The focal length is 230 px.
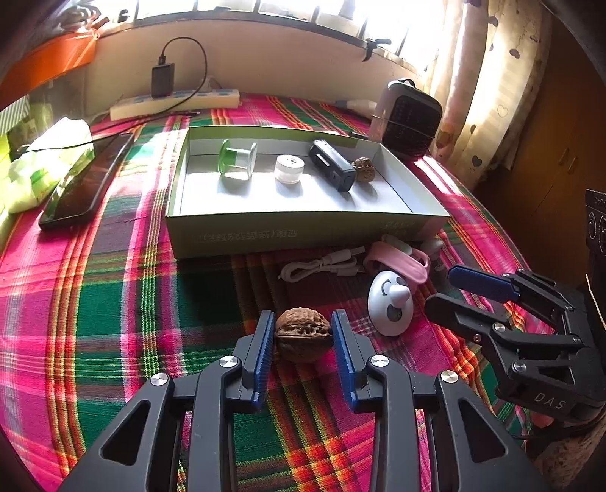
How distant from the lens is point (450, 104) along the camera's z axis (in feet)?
1.24

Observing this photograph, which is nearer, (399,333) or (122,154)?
(399,333)

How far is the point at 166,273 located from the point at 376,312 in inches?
5.11

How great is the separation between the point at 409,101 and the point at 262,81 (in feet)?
1.15

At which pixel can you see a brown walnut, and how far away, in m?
[302,333], 0.103 m

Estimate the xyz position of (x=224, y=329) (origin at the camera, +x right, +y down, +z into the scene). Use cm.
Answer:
(-4.2, 3.9, 11.8)

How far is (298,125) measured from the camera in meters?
0.34

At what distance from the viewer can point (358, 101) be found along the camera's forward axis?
1.533 ft

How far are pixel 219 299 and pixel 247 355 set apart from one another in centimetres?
5.5

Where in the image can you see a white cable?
[322,267]

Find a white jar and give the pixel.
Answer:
[289,168]

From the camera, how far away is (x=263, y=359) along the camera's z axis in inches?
3.18

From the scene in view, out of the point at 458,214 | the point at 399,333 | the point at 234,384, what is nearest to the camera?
the point at 234,384

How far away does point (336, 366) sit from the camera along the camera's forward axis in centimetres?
11.9

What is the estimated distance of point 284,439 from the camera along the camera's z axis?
8.8cm

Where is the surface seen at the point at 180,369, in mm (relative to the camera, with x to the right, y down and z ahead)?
(-62, 57, 97)

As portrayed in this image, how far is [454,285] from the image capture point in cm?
14.9

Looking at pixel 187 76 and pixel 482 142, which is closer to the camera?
pixel 187 76

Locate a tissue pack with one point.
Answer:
(41,162)

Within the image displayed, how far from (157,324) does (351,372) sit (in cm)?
10.4

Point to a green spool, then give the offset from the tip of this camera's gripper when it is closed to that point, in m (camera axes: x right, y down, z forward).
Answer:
(237,159), offset (-0.057, -0.121, 0.057)

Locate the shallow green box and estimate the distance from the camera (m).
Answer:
(303,233), 0.151 m

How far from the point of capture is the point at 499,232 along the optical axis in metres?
0.32
